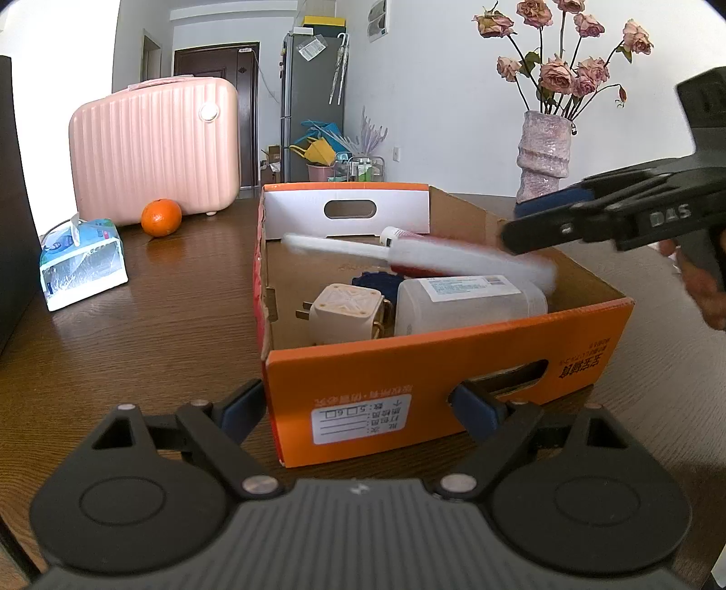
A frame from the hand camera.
- camera range to the point at <448, 340>: 12.6 centimetres.
- table (x, y): <150, 327>
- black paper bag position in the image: Not in the image.
- the point at <169, 446> z-depth: 7.9 centimetres.
- camera-to-white bottle at <468, 304> distance: 16.8 centimetres.
- est. distance the point at <297, 75> to the plug adapter at <347, 313>: 311.4 centimetres.
